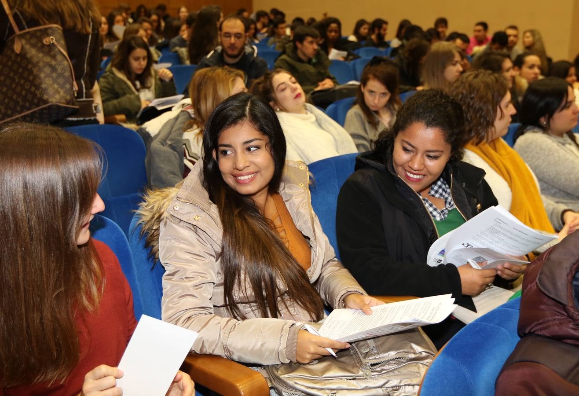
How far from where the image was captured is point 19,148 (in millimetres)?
1133

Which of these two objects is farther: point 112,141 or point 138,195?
point 112,141

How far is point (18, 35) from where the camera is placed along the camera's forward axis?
2299 mm

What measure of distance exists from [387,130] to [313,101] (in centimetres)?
256

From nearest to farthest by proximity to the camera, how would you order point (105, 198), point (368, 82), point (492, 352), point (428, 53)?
point (492, 352) < point (105, 198) < point (368, 82) < point (428, 53)

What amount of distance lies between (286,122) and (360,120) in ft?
2.18

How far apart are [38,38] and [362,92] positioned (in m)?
2.03

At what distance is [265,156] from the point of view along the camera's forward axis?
1827 mm

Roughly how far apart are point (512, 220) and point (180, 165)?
1756 millimetres

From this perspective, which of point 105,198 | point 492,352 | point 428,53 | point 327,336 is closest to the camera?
point 492,352

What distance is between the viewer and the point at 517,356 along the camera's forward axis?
1147 mm

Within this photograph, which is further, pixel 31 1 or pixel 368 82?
pixel 368 82

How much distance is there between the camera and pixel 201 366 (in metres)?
1.43

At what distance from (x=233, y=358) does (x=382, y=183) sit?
87 centimetres

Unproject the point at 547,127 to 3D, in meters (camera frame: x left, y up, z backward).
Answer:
(-1.46, 0.40, -3.12)

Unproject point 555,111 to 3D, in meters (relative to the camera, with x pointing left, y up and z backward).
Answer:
(-1.48, 0.48, -3.06)

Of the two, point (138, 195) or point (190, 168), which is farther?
point (190, 168)

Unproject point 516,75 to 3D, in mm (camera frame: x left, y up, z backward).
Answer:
(-2193, 1181, -5336)

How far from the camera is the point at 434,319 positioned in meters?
1.42

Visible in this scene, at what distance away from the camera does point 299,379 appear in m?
1.47

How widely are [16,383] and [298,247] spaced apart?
0.96 meters

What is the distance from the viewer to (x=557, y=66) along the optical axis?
608 centimetres

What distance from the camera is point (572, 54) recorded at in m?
10.4
